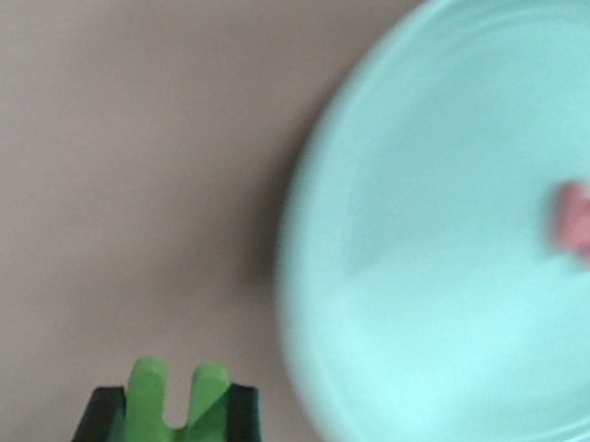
sensor-to-surface at (22,90) distance - 20.4 centimeters
the surface at (430,205) z distance from camera - 24.0 centimeters
can see the green plate - Yes
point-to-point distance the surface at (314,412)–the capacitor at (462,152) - Not in the image
